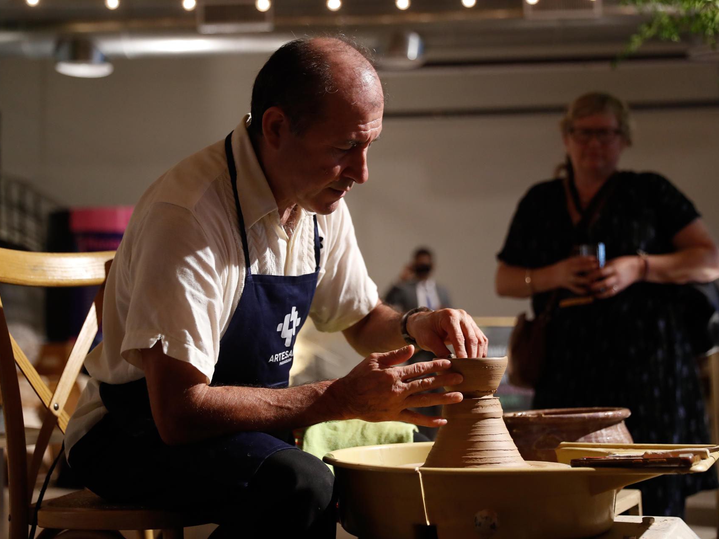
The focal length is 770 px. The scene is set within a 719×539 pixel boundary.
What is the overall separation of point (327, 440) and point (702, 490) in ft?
4.55

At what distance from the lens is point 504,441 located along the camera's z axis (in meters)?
1.45

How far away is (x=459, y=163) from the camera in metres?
9.74

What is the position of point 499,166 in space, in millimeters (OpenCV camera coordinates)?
(1759, -1287, 9660)

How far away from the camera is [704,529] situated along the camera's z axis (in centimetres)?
343

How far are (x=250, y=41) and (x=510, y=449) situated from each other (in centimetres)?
598

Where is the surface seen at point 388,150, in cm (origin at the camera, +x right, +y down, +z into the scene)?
(38, -153, 982)

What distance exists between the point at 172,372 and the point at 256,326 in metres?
0.27

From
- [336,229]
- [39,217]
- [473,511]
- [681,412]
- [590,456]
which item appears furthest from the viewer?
[39,217]

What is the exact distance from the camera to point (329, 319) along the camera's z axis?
202 centimetres

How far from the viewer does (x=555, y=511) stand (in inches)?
48.8

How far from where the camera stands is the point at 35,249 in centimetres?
941

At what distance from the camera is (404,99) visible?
9.83 metres

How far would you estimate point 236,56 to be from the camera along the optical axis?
405 inches

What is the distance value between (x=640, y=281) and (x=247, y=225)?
59.3 inches

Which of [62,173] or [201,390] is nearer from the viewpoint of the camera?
[201,390]

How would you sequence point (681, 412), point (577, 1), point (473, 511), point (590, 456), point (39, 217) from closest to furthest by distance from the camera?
point (473, 511) < point (590, 456) < point (681, 412) < point (577, 1) < point (39, 217)

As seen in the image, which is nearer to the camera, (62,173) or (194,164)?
(194,164)

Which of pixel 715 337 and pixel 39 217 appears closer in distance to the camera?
pixel 715 337

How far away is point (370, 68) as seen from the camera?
160 centimetres

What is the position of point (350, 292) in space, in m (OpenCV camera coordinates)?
(-0.02, 0.06, 1.96)

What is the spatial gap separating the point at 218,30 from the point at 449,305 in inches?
162

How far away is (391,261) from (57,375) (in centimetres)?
432
